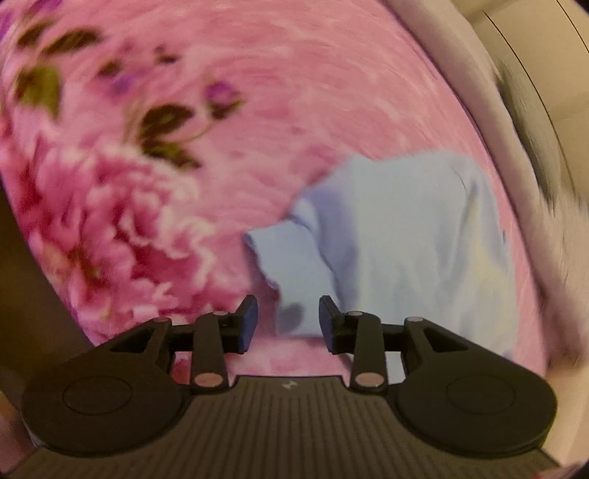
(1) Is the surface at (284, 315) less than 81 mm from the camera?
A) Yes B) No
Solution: B) No
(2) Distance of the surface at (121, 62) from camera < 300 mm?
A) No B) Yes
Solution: B) Yes
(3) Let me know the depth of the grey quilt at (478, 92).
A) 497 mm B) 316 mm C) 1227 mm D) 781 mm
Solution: A) 497 mm
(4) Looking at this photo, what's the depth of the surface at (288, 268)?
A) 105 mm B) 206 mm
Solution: B) 206 mm
